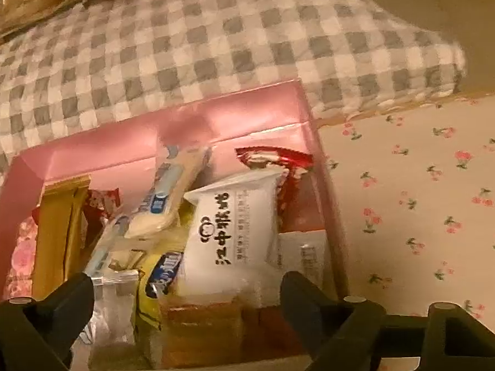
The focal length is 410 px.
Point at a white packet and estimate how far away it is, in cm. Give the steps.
Pixel: (231, 250)
Edges: (190, 229), (277, 238)
Size in the image = sqrt((277 - 190)^2 + (238 - 229)^2) = 87 px
True size: about 4.9 cm
Depth = focal length * true size / size in the image = 410 * 4.9 / 87 = 23.1 cm
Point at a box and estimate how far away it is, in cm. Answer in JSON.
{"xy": [117, 155], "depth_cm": 35.3}
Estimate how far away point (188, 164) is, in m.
0.301
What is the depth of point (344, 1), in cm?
30.9
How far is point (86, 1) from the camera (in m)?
0.450
